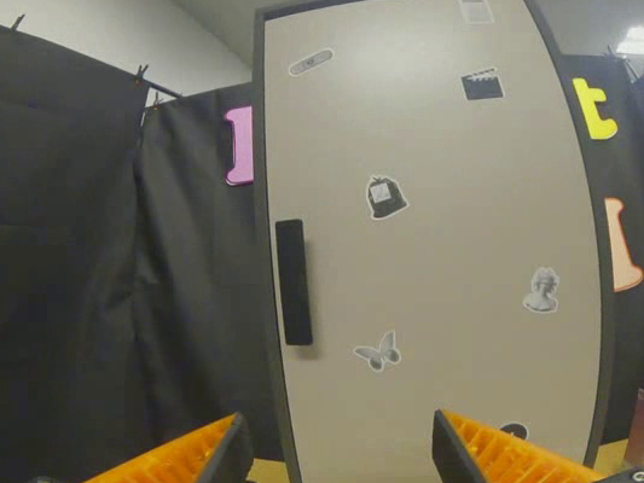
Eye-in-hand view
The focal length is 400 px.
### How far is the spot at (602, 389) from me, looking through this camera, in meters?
0.311 meters

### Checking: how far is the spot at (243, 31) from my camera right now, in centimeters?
261.2 centimeters

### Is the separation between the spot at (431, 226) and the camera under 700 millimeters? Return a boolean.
True

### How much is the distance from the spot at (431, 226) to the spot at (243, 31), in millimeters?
2982 millimeters

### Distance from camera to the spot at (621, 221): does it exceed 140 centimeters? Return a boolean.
False

